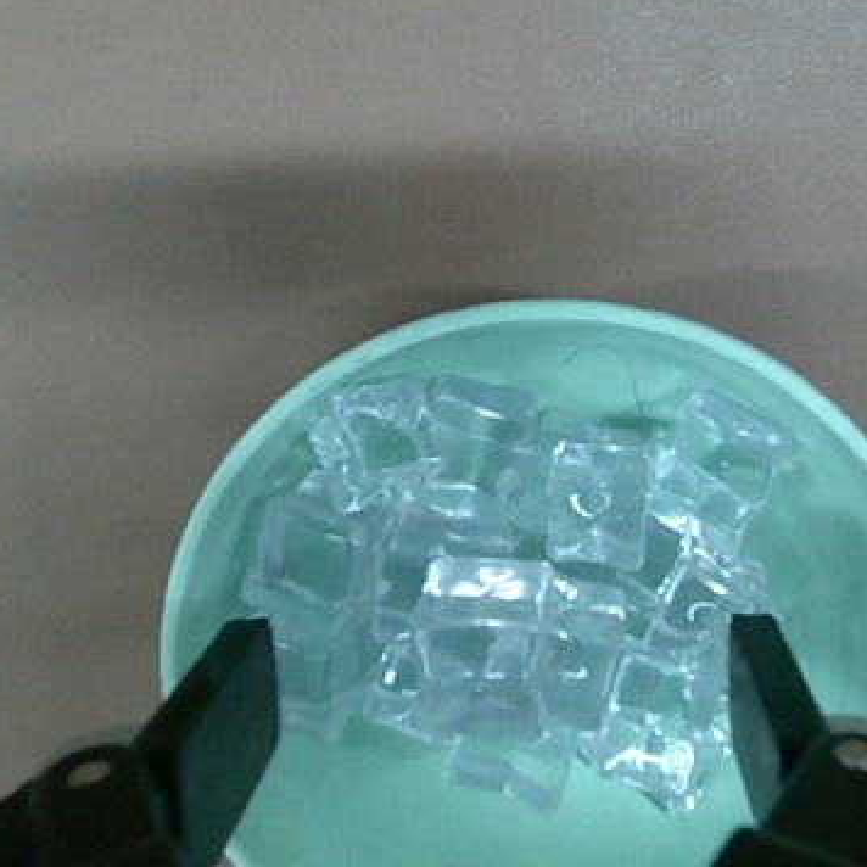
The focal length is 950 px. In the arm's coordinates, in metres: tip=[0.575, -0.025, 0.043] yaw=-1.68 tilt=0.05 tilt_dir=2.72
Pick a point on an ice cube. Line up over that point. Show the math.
Ice cube: pixel (310, 571)
Where the gripper would land: (511, 572)
Offset right in the image ≈ -0.039 m
Offset up in the image ≈ 0.004 m
Image right, in the arm's axes = (cos(yaw), sin(yaw)) = (cos(-1.68), sin(-1.68)) = (-0.109, -0.994)
Image up, in the arm's axes = (-sin(yaw), cos(yaw)) = (0.994, -0.109)
Move = offset right × image right + offset up × image up = -0.039 × (-0.109, -0.994) + 0.004 × (0.994, -0.109) = (0.008, 0.038) m
Target = tip + move = (0.575, -0.025) + (0.008, 0.038) = (0.583, 0.013) m
Length of the move = √(0.008² + 0.038²) = 0.039 m
Lined up before the move (within 0.02 m)? 0.039 ≥ 0.02, so no
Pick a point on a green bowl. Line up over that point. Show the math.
Green bowl: pixel (359, 812)
Where the gripper would land: (511, 572)
Offset right in the image ≈ -0.032 m
Offset up in the image ≈ -0.048 m
Image right, in the arm's axes = (cos(yaw), sin(yaw)) = (cos(-1.68), sin(-1.68)) = (-0.109, -0.994)
Image up, in the arm's axes = (-sin(yaw), cos(yaw)) = (0.994, -0.109)
Move = offset right × image right + offset up × image up = -0.032 × (-0.109, -0.994) + (-0.048) × (0.994, -0.109) = (-0.044, 0.037) m
Target = tip + move = (0.575, -0.025) + (-0.044, 0.037) = (0.531, 0.012) m
Length of the move = √((-0.044)² + 0.037²) = 0.057 m
Lined up before the move (within 0.02 m)? 0.057 ≥ 0.02, so no
